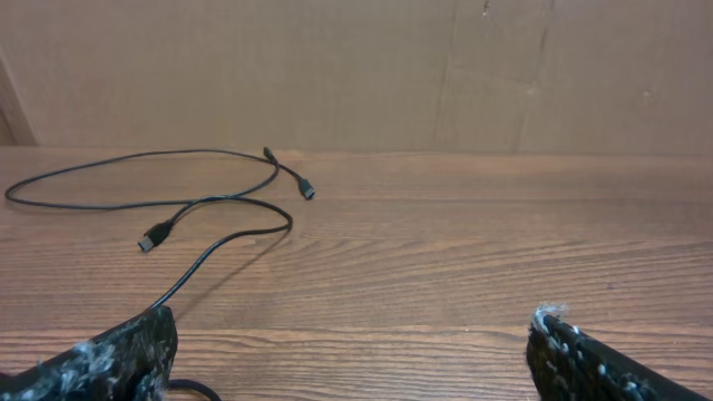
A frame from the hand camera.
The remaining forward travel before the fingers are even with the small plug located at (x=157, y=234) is 0.260 m.
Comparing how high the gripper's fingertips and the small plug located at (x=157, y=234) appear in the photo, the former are lower.
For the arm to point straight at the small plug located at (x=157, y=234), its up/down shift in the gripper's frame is 0.130 m down.
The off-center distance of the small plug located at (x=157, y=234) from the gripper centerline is 0.214 m to the left.
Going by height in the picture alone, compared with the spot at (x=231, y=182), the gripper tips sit lower.
